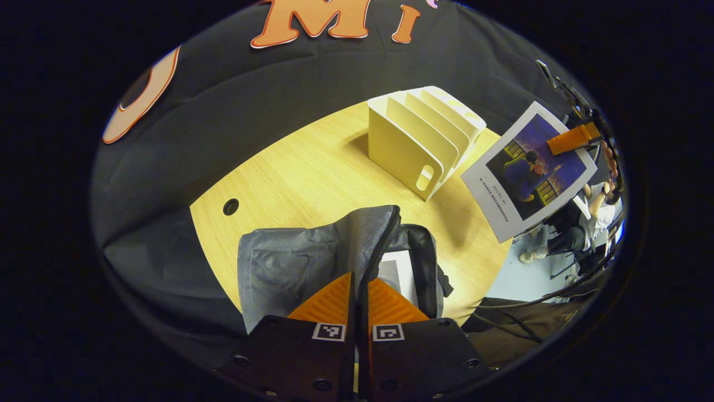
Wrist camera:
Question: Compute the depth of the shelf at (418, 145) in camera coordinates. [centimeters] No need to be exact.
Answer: 33 centimeters

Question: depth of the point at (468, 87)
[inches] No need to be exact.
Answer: 27 inches

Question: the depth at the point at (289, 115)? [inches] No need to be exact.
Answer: 20 inches

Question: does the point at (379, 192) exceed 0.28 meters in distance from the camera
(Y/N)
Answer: Y

